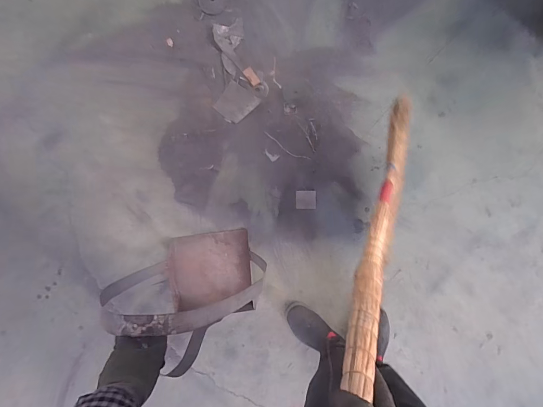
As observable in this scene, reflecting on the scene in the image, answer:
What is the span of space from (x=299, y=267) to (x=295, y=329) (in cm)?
19.6

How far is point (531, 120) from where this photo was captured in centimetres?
97.2

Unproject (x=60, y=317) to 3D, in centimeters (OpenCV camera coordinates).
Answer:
(-70.0, 37.7, 101.9)

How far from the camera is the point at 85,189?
3.341 feet

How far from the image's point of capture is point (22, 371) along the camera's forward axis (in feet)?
3.405

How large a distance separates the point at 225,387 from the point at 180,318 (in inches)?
27.50

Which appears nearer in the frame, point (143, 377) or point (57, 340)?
point (143, 377)

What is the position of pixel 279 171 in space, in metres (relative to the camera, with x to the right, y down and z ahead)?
(0.026, -0.108, 1.005)

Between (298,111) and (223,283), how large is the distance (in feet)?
2.017

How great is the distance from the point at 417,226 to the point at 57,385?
1313 mm

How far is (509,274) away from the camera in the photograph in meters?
0.986

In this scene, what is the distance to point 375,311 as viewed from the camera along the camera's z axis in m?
0.461

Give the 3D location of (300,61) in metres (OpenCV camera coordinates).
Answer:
(0.095, -0.465, 0.986)

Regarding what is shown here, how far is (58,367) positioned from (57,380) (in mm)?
47

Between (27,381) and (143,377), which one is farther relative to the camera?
(27,381)

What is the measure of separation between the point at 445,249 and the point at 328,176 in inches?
18.04

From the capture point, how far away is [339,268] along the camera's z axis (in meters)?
1.001

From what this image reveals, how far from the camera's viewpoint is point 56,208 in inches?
39.62

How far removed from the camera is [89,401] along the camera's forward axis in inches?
13.30

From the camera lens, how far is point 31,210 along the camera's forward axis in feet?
3.274
